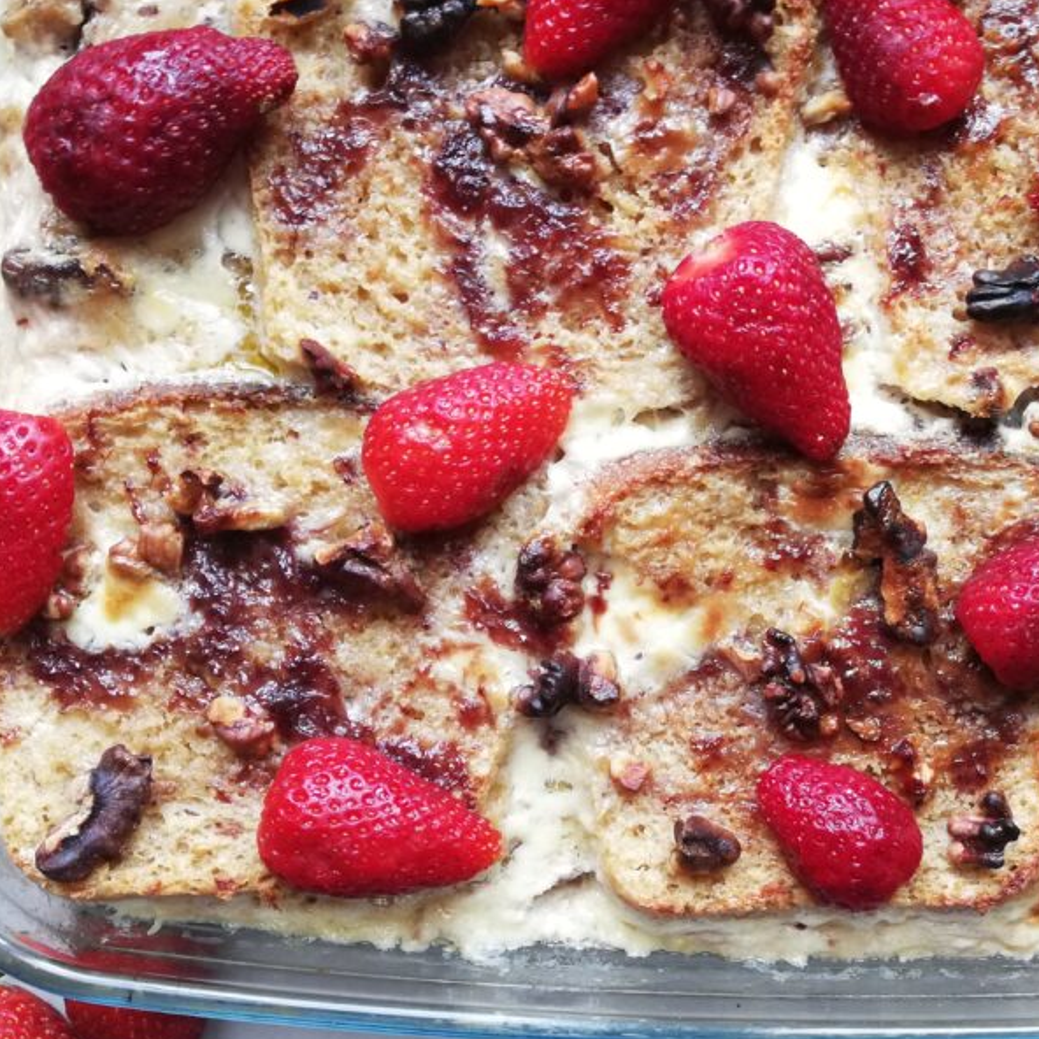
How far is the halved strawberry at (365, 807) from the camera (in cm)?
25.1
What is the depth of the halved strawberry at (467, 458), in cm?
26.2
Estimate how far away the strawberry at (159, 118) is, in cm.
26.6
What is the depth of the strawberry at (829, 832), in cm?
25.2
